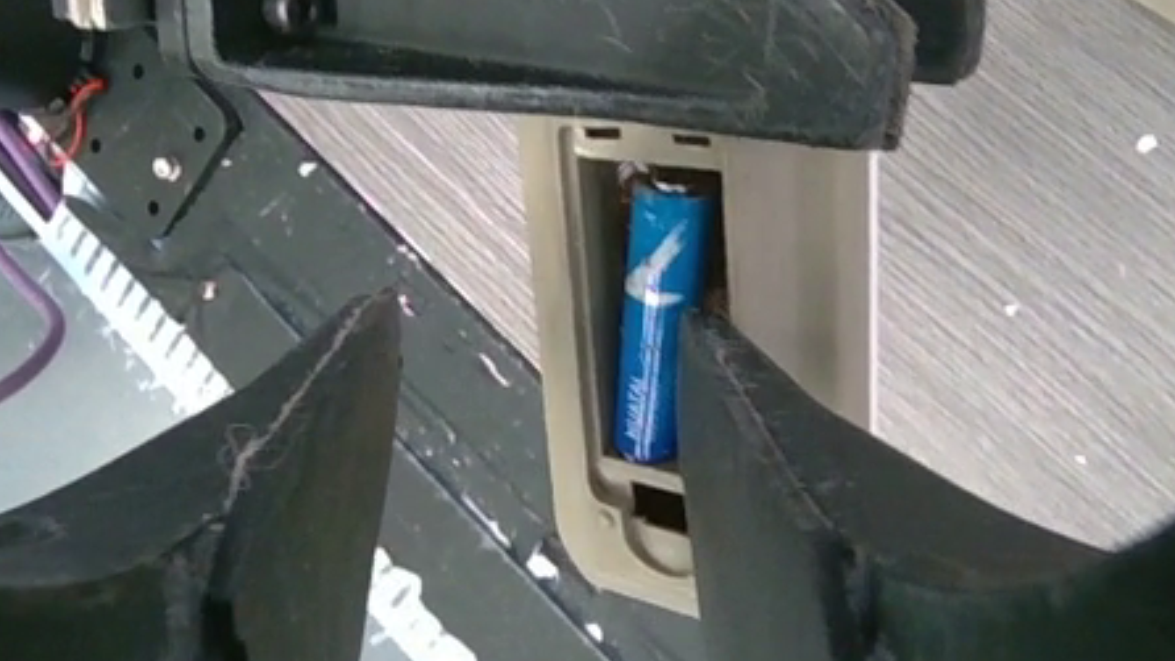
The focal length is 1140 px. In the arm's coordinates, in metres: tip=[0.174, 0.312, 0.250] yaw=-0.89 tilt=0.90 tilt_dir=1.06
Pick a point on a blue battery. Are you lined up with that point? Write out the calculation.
Blue battery: at (670, 214)
Spot straight below the gripper: (570, 319)
Offset right in the picture ≈ 0.016 m
Offset up in the picture ≈ 0.017 m
Picture right, in the arm's axes = (cos(yaw), sin(yaw)) = (cos(-0.89), sin(-0.89)) = (0.629, -0.777)
Picture up, in the arm's axes = (-sin(yaw), cos(yaw)) = (0.777, 0.629)
Move = offset right * picture right + offset up * picture up = 0.016 * (0.629, -0.777) + 0.017 * (0.777, 0.629) = (0.023, -0.002) m
Target = tip + move = (0.174, 0.312) + (0.023, -0.002) = (0.197, 0.310) m
Distance to move = sqrt(0.023^2 + (-0.002)^2) = 0.023 m
Lined up (within 0.02 m)? 0.023 >= 0.02, so no
